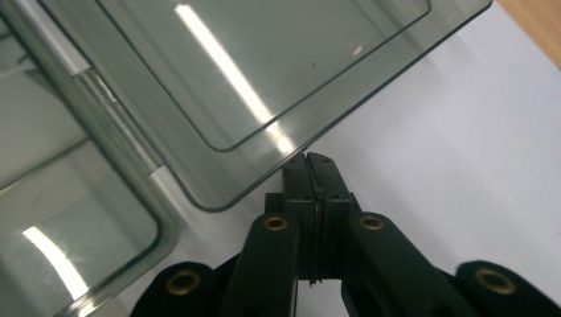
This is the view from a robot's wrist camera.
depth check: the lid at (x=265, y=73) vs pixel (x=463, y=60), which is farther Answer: pixel (x=463, y=60)
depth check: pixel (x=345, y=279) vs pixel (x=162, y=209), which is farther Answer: pixel (x=162, y=209)
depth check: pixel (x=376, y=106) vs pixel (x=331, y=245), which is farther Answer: pixel (x=376, y=106)
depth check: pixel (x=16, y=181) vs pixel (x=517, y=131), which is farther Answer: pixel (x=517, y=131)
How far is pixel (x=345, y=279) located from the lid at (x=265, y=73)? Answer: around 0.085 meters
